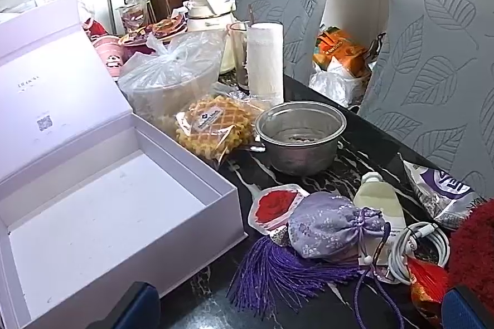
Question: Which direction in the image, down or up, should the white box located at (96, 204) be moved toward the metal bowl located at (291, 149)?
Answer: up

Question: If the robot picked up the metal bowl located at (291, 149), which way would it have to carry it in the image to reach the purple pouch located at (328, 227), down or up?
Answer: down

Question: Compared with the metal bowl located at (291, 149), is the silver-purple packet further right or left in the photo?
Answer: right

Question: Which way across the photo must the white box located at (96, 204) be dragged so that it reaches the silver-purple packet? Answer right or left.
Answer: right

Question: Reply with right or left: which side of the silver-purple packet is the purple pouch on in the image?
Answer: left

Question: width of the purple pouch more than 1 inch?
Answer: yes

